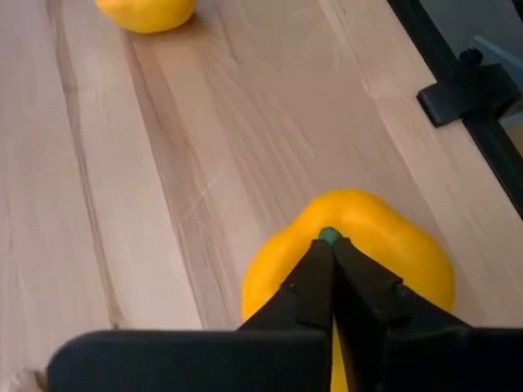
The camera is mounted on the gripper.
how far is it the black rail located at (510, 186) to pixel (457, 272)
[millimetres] ~61 millimetres
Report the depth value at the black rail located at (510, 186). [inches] ~7.5 inches
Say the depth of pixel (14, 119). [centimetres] ~25.6 centimetres
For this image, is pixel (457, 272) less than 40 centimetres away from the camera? yes
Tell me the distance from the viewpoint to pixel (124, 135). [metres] ~0.239 metres
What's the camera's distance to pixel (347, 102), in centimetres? ~22.3 centimetres
